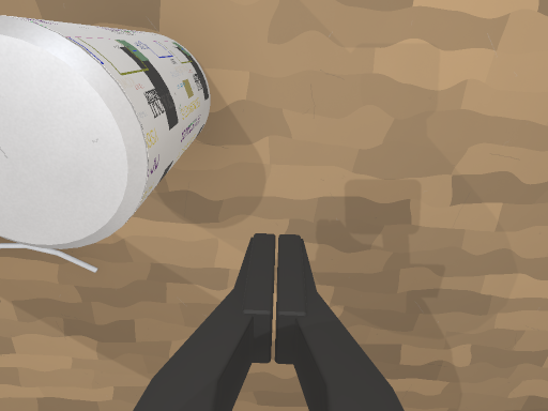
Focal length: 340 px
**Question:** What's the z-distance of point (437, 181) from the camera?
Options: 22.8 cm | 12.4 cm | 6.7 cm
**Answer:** 22.8 cm

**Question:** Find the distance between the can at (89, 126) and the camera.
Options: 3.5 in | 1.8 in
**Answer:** 3.5 in

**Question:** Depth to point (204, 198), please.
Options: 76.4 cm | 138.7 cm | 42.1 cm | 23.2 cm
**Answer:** 23.2 cm

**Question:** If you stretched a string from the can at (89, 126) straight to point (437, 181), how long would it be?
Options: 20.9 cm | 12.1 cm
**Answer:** 20.9 cm

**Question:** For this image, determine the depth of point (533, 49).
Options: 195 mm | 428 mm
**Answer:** 195 mm

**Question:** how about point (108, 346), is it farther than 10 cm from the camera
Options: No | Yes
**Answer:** Yes

